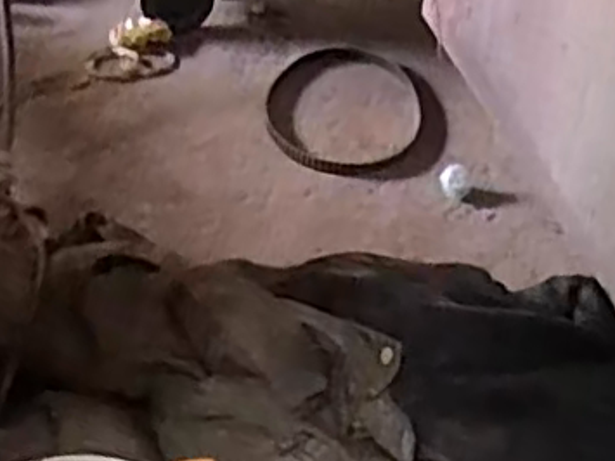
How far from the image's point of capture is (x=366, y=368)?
3.189ft

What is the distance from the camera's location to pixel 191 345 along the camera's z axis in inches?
37.80

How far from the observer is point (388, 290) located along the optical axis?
1.050m

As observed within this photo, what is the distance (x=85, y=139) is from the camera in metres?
1.434

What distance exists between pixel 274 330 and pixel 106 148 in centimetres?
56.0

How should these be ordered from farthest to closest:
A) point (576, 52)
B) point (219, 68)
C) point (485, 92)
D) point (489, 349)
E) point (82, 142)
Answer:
point (219, 68), point (82, 142), point (485, 92), point (576, 52), point (489, 349)

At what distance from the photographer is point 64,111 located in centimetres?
148.9

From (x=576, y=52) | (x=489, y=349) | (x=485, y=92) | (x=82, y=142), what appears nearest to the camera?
(x=489, y=349)

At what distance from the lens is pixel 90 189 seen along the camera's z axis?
52.59 inches

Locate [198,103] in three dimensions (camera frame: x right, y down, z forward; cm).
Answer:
(-16.7, -19.5, 152.7)

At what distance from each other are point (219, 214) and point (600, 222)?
0.500 metres

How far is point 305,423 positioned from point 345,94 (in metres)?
0.728

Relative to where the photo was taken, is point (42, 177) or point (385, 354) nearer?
point (385, 354)

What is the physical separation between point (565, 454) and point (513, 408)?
0.060 metres

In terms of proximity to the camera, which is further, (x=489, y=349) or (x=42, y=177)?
(x=42, y=177)

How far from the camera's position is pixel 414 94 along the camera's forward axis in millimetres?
1521

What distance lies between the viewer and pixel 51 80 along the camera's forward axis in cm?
154.8

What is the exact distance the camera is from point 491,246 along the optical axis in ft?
4.170

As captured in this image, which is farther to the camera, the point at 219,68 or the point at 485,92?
the point at 219,68

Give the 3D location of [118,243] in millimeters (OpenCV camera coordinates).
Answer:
(-211, 14, 1123)

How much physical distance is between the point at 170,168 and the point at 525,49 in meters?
0.524

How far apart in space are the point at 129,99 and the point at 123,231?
42.8cm

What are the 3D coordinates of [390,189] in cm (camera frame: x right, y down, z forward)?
(11.4, -5.6, 135.8)
